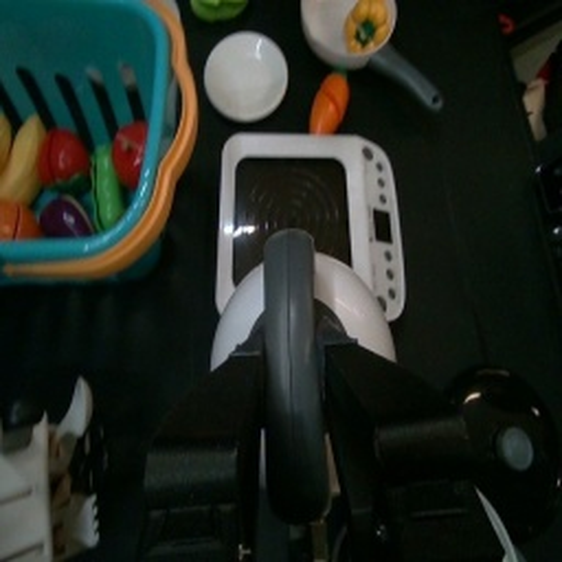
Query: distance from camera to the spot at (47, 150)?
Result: 0.345 m
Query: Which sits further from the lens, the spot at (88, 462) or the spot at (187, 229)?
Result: the spot at (187, 229)
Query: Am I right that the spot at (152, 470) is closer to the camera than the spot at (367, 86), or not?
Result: yes
